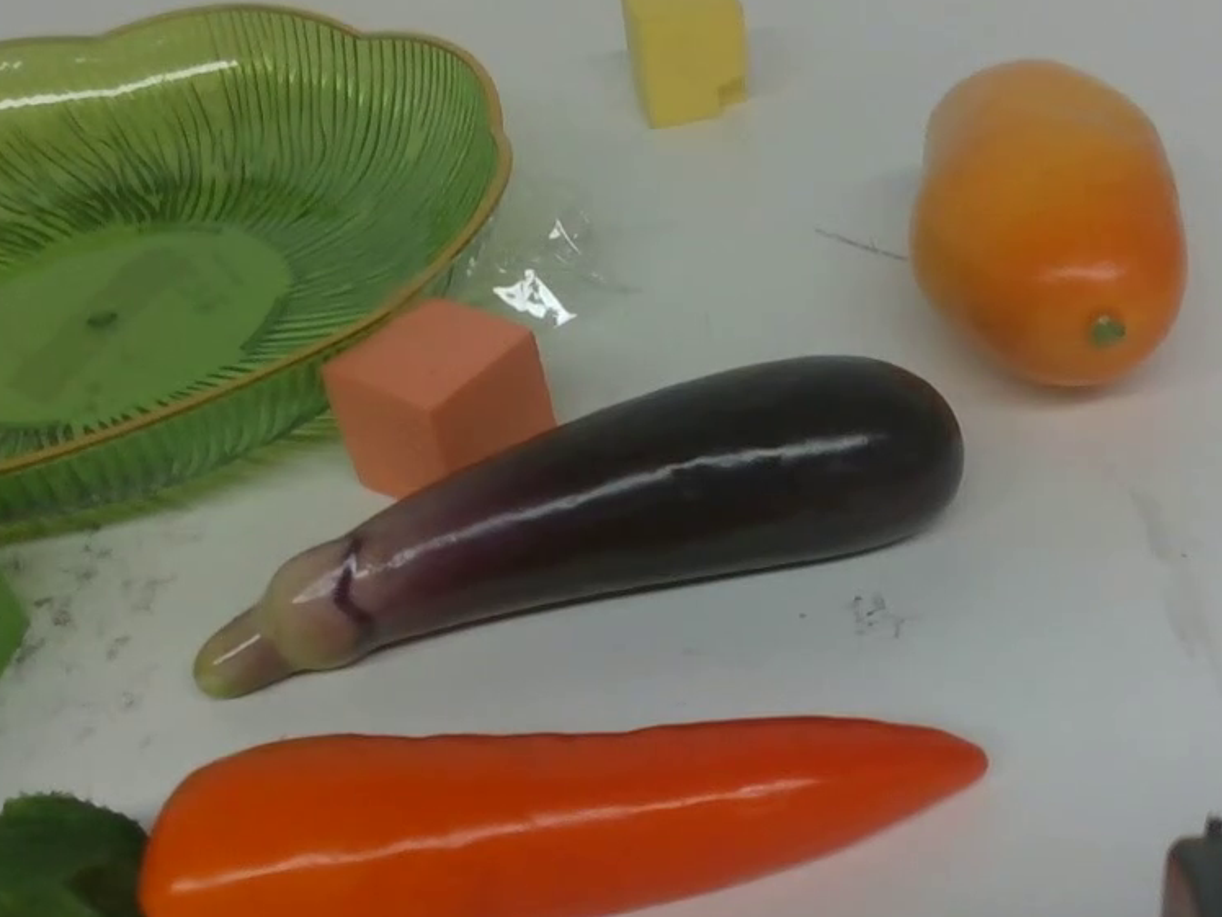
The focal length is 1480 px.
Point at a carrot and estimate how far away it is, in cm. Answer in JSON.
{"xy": [358, 857], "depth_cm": 24.8}
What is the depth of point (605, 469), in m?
0.309
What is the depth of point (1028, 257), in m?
0.336
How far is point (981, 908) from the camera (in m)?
0.266
